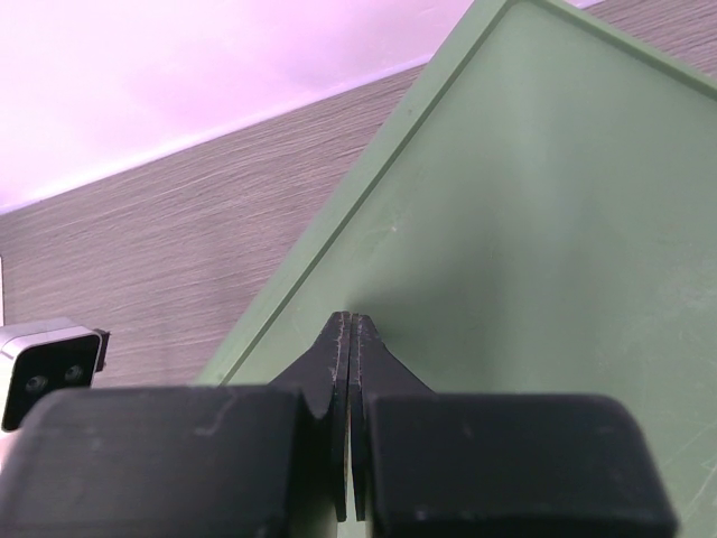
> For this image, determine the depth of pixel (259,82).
0.359 meters
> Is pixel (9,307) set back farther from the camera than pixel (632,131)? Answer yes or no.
Yes
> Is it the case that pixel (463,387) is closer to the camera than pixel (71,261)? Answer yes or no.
Yes
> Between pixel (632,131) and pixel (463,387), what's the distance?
0.098 meters
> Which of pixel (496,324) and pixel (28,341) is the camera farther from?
Pixel (28,341)
